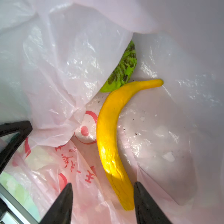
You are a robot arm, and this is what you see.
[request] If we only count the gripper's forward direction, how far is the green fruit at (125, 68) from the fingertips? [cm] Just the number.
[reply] 11.3
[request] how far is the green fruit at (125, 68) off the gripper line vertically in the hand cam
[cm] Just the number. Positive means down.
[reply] -6.6
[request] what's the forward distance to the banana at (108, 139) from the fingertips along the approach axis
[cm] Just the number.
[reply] 7.8
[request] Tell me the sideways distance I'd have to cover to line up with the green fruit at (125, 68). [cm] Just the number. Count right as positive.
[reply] +3.4
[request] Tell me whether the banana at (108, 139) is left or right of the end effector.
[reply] right
